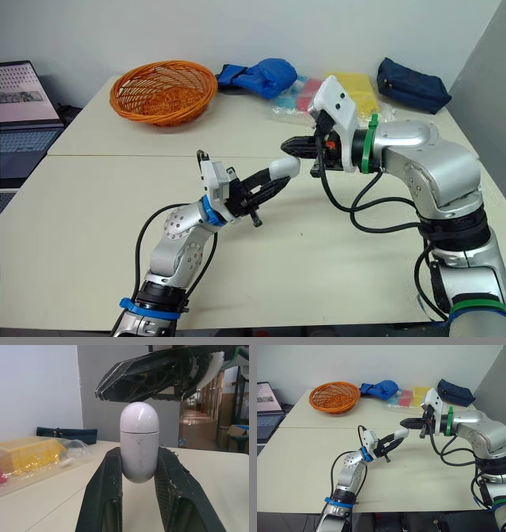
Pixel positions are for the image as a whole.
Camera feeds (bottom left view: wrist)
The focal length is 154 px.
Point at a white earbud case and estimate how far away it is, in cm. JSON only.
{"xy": [139, 442], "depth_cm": 7.5}
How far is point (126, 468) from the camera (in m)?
0.080
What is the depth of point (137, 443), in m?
0.076
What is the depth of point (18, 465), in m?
0.401
